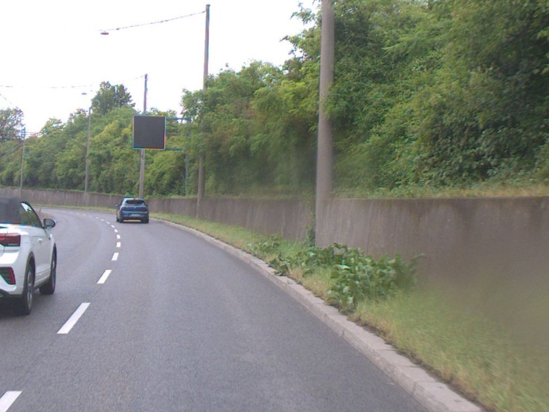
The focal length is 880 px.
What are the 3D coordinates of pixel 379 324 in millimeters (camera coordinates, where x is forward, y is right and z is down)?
(9945, 1172, 1254)

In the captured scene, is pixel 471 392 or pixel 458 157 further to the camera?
pixel 458 157

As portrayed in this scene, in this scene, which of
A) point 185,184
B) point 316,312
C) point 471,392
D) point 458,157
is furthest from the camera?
point 185,184

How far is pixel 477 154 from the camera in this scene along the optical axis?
48.1 ft

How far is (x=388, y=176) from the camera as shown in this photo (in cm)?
1892

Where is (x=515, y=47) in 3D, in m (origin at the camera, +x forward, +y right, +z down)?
(12.24, 3.28, -2.07)

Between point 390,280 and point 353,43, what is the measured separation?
11.1 meters

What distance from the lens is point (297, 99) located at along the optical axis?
23589mm

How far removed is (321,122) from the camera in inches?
832

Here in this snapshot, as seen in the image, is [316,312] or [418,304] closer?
[418,304]

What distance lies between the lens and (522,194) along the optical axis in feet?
33.1

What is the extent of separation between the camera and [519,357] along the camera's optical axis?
710 centimetres

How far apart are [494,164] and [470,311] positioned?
5.17m

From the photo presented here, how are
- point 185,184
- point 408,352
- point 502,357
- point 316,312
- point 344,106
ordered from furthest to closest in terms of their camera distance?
point 185,184
point 344,106
point 316,312
point 408,352
point 502,357

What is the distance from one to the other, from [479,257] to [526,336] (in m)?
2.05

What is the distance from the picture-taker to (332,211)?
1970 cm

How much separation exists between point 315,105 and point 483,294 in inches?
534

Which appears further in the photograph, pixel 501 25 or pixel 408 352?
pixel 501 25

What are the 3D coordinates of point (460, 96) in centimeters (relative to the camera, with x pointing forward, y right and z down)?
(1497, 311, -174)

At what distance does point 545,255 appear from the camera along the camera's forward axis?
8677mm

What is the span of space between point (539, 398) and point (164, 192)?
6919 cm

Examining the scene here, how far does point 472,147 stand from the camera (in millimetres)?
14657

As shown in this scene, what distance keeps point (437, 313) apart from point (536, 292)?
101cm
